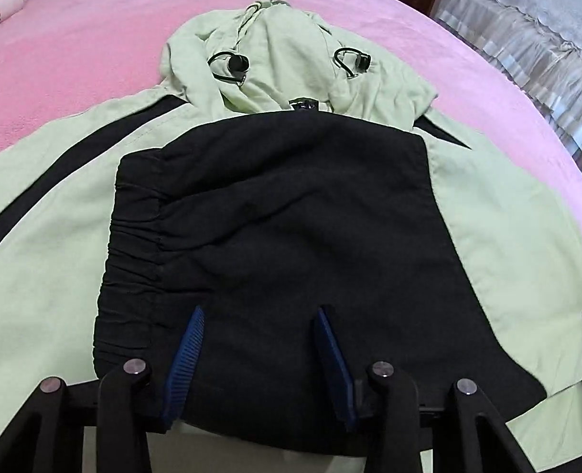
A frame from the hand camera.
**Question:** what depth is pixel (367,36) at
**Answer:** ~15.7 inches.

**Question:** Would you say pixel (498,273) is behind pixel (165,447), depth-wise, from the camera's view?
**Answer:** Yes.

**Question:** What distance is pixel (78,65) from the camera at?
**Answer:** ~8.5 inches.

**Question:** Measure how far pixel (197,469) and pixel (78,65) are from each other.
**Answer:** ~14.3 inches.

